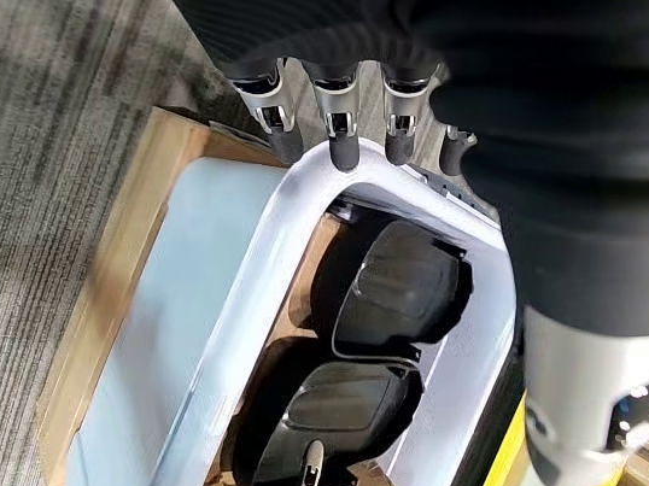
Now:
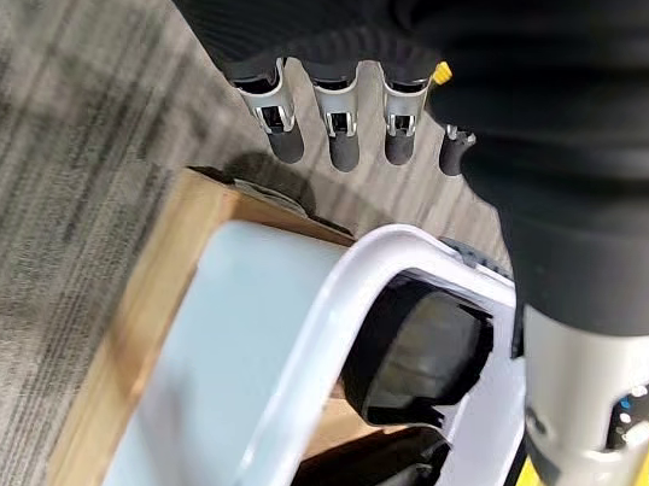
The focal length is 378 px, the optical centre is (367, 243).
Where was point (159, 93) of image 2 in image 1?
[122, 23]
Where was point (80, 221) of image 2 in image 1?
[48, 161]
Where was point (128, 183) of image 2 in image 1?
[96, 122]
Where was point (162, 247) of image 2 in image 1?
[134, 189]
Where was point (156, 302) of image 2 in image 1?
[129, 242]
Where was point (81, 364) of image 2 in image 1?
[63, 308]
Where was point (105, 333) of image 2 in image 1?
[85, 277]
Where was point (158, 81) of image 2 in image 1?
[120, 10]
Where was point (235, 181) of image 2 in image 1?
[210, 123]
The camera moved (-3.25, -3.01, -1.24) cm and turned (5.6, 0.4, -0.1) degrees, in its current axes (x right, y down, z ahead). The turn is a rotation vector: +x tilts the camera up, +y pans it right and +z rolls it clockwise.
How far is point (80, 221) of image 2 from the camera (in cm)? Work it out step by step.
Match in image 1: (48, 161)
Lens distortion: small
With the camera's turn undone = (48, 161) rotated by (-5.6, -0.4, 0.1) degrees = (49, 198)
Shift in x = 49 - 80 = -31 px
Pixels from centre = 49 - 367 = -318 px
Depth = (focal length × move right - pixels from centre × move ahead) / shift = (378 × (-3.25) - (-318) × (-1.24)) / (-31) = (-1228.5 - 394.32) / (-31) = -1622.82 / (-31) = 52.3 cm
